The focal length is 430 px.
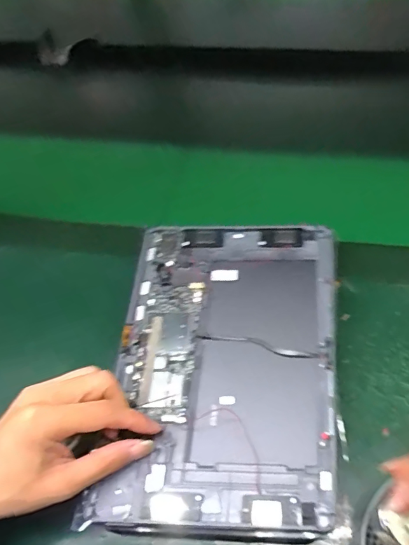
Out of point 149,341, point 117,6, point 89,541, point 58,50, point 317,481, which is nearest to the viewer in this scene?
point 317,481

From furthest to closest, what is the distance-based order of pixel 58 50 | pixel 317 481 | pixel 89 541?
pixel 58 50
pixel 89 541
pixel 317 481

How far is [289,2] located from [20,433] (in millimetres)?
845

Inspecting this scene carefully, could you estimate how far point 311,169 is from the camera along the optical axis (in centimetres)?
58.1

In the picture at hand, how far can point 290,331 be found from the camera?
1.106ft

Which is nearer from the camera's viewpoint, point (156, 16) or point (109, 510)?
point (109, 510)

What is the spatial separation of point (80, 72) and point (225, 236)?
1.497ft

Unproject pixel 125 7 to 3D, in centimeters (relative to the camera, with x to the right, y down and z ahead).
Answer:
(-12.0, -43.3, 90.1)

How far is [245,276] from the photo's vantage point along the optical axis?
383mm

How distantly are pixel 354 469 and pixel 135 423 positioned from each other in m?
0.152

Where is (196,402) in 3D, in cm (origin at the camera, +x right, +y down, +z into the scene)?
(-0.5, 10.1, 31.6)

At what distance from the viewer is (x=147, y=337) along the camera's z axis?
36.0 centimetres

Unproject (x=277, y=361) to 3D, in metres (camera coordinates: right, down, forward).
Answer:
(0.058, 0.073, 0.324)

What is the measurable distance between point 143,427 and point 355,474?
0.486 ft

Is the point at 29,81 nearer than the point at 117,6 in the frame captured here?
Yes

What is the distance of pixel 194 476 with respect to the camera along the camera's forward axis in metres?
0.283

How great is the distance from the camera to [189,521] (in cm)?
26.1

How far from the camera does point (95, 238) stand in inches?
18.54

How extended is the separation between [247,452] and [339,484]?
0.223 ft

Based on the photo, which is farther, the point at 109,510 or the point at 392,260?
the point at 392,260

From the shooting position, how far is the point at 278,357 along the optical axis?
0.326 metres

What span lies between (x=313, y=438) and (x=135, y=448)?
123mm

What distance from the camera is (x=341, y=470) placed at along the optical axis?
0.863 ft
